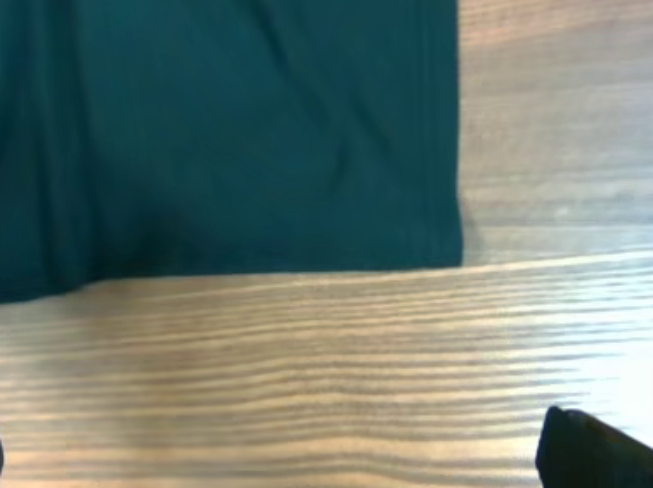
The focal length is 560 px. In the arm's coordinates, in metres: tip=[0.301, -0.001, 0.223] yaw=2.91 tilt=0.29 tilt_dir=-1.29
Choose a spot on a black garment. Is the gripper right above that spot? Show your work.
Black garment: pixel (66, 101)
Where the gripper would land: (343, 216)
Gap right in the image ≈ -0.168 m
Gap up in the image ≈ 0.065 m
Image right, in the arm's axes = (cos(yaw), sin(yaw)) = (cos(2.91), sin(2.91)) = (-0.973, 0.230)
Image up, in the arm's axes = (-sin(yaw), cos(yaw)) = (-0.230, -0.973)
Move = gap right · image right + gap up · image up = -0.168 · (-0.973, 0.230) + 0.065 · (-0.230, -0.973) = (0.149, -0.102) m
Goal = tip + move = (0.301, -0.001) + (0.149, -0.102) = (0.450, -0.103) m
Distance to move = √(0.149² + (-0.102)²) = 0.181 m
Lined up (within 0.02 m)? 0.181 ≥ 0.02, so no
